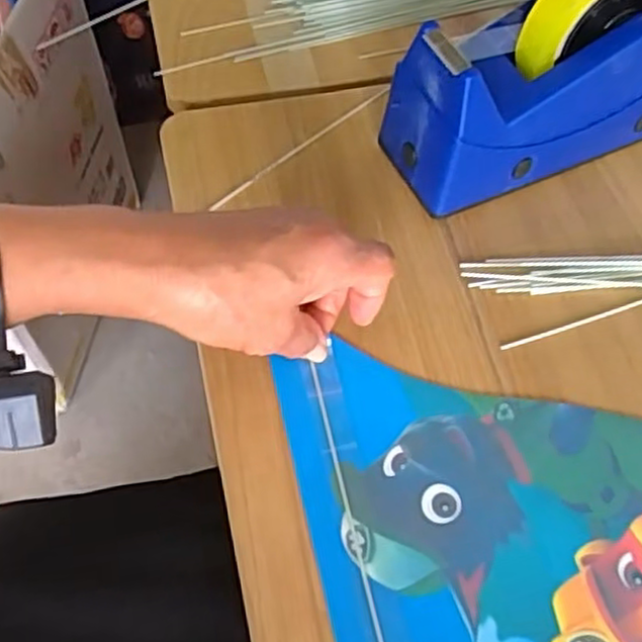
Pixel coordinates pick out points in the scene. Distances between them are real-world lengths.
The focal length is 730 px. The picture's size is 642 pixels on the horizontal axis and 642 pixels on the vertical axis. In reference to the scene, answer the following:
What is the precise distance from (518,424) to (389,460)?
68mm

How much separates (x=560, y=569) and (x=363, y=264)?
0.16 m

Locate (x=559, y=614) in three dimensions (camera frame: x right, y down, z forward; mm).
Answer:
(103, 126, 317)

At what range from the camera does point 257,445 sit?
0.35m

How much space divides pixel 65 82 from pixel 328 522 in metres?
0.57

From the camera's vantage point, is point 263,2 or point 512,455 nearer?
point 512,455

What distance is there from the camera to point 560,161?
1.390ft

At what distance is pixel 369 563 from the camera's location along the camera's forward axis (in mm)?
324

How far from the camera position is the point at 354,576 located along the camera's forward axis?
0.32 meters

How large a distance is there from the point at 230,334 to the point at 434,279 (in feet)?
0.46

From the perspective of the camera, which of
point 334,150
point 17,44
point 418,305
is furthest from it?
point 17,44

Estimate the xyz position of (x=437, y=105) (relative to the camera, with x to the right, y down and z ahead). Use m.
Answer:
(0.060, -0.111, 0.367)

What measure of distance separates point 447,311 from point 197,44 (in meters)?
0.26

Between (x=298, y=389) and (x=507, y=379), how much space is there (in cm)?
10.6

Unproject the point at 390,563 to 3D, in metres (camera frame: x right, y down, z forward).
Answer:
(0.031, 0.107, 0.325)

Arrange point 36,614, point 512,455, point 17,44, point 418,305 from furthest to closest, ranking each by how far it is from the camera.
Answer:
point 17,44 → point 418,305 → point 512,455 → point 36,614

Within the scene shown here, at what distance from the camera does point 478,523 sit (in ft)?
1.10

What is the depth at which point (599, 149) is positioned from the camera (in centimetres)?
43.2

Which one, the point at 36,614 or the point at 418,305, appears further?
the point at 418,305

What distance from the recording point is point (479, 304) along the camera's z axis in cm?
39.3

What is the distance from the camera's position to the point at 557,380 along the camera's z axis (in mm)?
371

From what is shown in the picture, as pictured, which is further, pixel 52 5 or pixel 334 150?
pixel 52 5

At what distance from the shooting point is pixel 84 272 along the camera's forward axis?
0.27m
